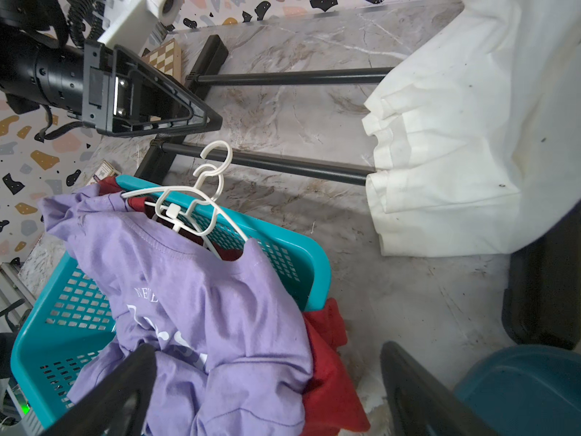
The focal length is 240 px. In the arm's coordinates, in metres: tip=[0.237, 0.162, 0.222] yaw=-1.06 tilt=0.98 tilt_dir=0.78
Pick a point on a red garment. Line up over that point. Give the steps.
Red garment: at (333, 406)
Going straight down, the gripper lands at: (317, 353)
Gap right in the image ≈ 0.007 m
Gap up in the image ≈ -0.028 m
Image right, in the arm's axes = (cos(yaw), sin(yaw)) = (cos(-1.06), sin(-1.06)) = (0.489, -0.872)
Image up, in the arm's axes = (-sin(yaw), cos(yaw)) = (0.872, 0.489)
Move = gap right · image right + gap up · image up = 0.007 · (0.489, -0.872) + (-0.028) · (0.872, 0.489) = (-0.021, -0.020) m
New position = tip + move = (0.237, 0.162) + (-0.021, -0.020) = (0.216, 0.142) m
Distance to move = √((-0.021)² + (-0.020)²) = 0.029 m
Lined up before the move (within 0.02 m)? 0.029 ≥ 0.02, so no
